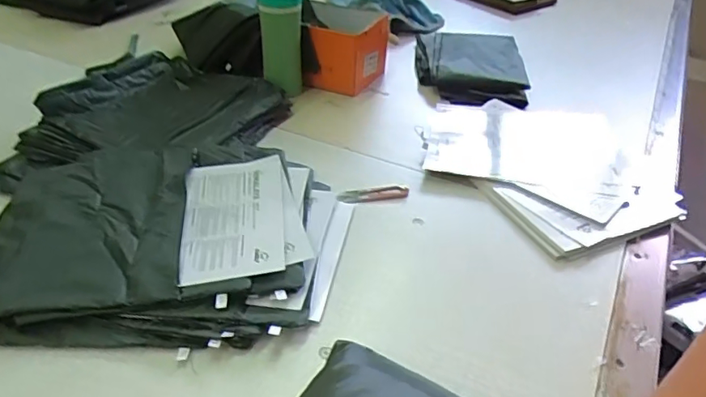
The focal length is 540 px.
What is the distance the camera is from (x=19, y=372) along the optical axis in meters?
0.502

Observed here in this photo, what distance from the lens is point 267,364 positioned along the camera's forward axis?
0.524 m

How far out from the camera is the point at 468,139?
93.1cm

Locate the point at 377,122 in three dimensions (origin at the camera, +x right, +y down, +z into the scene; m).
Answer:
(0.041, -0.126, 0.903)

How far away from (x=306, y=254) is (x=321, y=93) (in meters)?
0.474

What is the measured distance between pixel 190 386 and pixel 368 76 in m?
0.704

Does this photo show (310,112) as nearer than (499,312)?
No

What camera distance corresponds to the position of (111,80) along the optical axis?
0.924 metres

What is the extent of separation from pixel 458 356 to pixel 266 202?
0.983 ft

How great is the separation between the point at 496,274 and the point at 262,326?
286mm

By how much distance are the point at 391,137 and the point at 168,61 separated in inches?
17.51

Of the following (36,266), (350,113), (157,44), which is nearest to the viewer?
(36,266)

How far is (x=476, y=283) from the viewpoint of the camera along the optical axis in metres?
0.631

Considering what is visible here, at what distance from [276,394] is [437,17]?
1.167 m

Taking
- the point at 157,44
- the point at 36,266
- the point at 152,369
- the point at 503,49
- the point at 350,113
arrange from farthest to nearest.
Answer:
the point at 503,49
the point at 157,44
the point at 350,113
the point at 36,266
the point at 152,369

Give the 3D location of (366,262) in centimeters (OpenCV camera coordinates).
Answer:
(1.6, 7.6, 63.8)

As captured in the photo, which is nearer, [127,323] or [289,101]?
[127,323]

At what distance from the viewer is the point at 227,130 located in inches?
32.36

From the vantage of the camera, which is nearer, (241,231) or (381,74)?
(241,231)

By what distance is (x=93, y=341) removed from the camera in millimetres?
530

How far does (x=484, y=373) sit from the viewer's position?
52.7 centimetres

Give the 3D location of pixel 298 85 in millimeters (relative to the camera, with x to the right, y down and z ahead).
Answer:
(-101, -208, 997)

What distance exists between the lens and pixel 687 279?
54.68 inches
